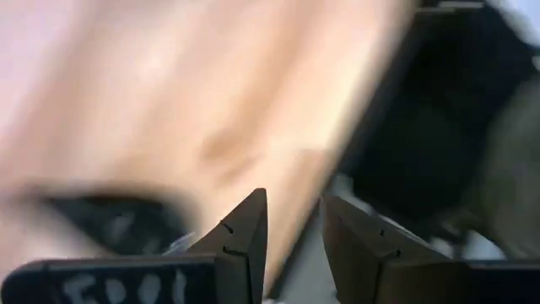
**Work out how far the spot at (256, 204) is from the camera's viewpoint. [m]**
0.089m

**Quick check: how far is the spot at (136, 94) from the spot at (72, 22)? [m]**
0.046m

**Camera distance of the spot at (287, 199)? [m]**
0.229m

**camera to the spot at (22, 255) distance pls
[m]**
0.150m

**Answer this for the image: the spot at (136, 94) closer to the camera than the spot at (232, 171)? Return a boolean.**
True

**Which is at less depth: the spot at (234, 158) or the spot at (72, 22)?**
The spot at (72, 22)

